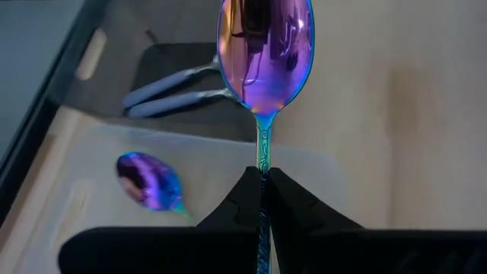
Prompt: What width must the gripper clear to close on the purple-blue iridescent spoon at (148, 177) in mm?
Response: 41 millimeters

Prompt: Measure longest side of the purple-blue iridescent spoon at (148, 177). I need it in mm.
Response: 65 millimeters

